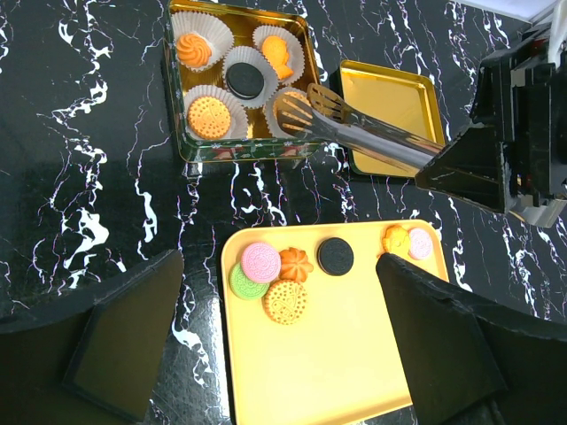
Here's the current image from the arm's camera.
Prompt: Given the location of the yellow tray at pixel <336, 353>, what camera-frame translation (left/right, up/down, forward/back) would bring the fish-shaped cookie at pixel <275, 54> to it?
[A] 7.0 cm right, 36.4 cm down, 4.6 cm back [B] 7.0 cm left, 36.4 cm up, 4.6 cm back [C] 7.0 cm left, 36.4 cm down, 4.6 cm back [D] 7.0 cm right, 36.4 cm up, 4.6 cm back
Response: A

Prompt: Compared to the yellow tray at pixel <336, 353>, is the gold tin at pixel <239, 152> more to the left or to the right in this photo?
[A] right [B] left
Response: B

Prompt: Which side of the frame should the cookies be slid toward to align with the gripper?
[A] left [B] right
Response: B

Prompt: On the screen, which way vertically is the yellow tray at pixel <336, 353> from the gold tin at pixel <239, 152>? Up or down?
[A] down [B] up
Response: A

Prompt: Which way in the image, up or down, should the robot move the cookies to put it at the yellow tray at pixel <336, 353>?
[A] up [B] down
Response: B

